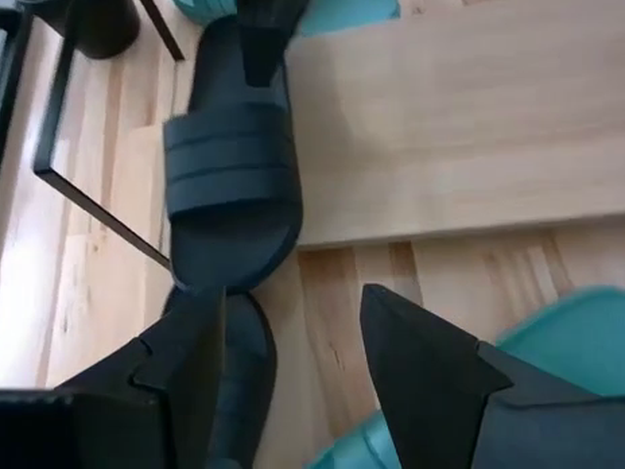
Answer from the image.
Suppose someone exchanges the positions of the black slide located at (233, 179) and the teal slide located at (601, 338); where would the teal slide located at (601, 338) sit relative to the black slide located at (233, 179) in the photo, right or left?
left
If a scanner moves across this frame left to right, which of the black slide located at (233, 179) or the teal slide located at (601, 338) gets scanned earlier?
the black slide
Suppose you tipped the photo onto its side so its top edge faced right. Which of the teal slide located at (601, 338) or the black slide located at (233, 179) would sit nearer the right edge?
the black slide
